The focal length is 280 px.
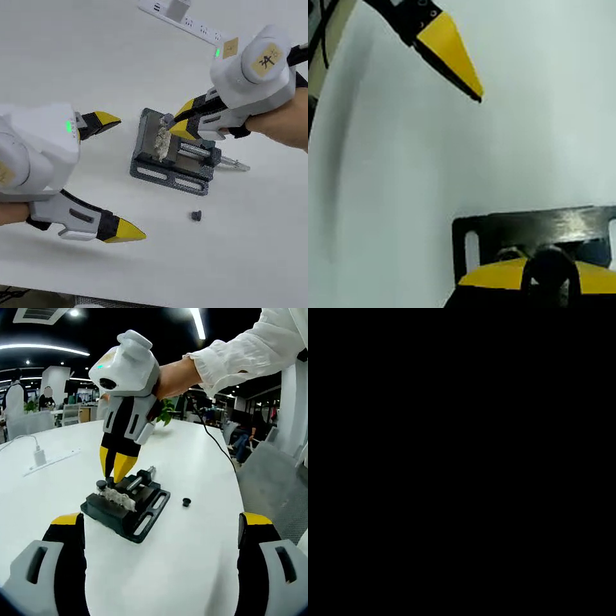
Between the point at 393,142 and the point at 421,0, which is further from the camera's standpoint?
the point at 393,142

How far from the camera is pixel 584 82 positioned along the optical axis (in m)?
0.222

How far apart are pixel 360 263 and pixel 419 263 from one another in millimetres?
60

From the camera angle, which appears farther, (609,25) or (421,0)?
(609,25)

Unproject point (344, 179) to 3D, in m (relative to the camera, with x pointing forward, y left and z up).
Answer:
(0.256, 0.116, -0.026)

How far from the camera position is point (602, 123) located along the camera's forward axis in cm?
20.6

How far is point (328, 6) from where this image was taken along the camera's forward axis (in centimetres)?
144.0

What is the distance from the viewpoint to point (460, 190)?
0.222 meters

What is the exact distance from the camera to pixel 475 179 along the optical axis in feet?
0.727

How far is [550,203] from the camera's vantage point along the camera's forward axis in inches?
7.86

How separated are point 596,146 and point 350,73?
271 mm

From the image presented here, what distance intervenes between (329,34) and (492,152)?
166.4 centimetres

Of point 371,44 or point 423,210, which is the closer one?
point 423,210

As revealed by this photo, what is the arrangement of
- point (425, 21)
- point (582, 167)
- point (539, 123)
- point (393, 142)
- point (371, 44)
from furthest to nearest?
point (371, 44)
point (393, 142)
point (539, 123)
point (582, 167)
point (425, 21)

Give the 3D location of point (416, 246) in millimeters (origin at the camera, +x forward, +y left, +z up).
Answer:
(218, 39, -74)

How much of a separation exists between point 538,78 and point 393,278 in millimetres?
213

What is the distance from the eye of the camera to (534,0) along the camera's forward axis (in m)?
0.267

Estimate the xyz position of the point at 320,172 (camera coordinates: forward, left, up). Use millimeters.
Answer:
(268, 150, -22)

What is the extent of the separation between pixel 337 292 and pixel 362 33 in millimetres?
289

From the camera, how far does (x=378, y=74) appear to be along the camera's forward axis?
286 mm

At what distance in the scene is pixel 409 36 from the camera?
137mm

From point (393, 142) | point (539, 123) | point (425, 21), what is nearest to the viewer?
point (425, 21)

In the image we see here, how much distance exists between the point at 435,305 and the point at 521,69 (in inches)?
8.48
